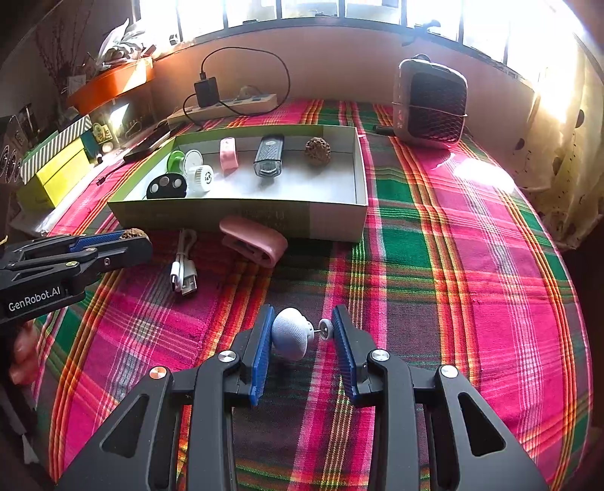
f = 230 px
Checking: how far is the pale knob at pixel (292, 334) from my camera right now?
10.1 centimetres.
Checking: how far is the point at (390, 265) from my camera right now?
15.4 centimetres.
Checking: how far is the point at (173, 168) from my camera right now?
22.6 centimetres.
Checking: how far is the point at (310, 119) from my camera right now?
35.9 centimetres.
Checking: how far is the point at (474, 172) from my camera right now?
24.8 centimetres.
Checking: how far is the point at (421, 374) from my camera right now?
7.0 centimetres.
